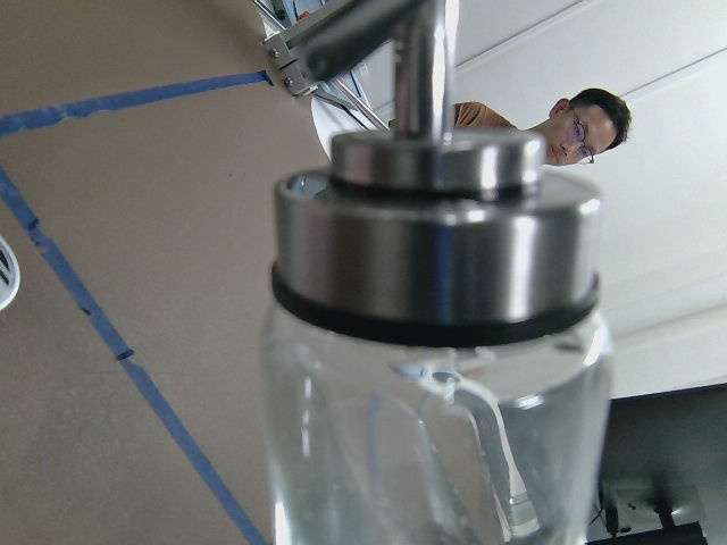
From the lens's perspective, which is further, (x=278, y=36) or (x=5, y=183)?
(x=278, y=36)

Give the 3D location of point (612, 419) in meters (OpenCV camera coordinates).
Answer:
(0.371, 0.223, 0.786)

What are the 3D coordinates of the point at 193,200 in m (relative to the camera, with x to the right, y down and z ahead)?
(-0.120, -0.049, 0.368)

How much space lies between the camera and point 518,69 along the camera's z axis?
2243 mm

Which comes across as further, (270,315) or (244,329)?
(270,315)

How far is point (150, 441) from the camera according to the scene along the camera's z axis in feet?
0.88

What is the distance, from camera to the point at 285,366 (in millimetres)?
335

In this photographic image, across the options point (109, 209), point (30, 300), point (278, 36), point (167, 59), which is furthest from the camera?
point (278, 36)

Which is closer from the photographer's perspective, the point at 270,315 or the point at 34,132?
the point at 34,132

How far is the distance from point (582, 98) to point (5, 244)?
1.55m

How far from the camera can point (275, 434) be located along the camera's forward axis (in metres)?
0.32

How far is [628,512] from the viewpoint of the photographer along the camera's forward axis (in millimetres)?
915

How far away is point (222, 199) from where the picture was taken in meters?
0.40

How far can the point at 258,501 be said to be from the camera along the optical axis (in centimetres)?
32.1

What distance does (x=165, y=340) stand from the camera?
0.987 feet

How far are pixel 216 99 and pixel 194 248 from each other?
0.522 ft

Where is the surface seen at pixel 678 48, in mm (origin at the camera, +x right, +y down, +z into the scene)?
(1248, -886, 2080)

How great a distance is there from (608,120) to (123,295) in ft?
4.83

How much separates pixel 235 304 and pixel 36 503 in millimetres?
179

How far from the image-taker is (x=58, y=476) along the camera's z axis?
0.726 feet

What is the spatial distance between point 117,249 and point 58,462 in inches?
4.62

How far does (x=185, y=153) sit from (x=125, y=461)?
217 millimetres

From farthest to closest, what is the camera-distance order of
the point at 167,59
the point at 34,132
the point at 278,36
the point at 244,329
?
the point at 278,36 > the point at 167,59 > the point at 244,329 > the point at 34,132
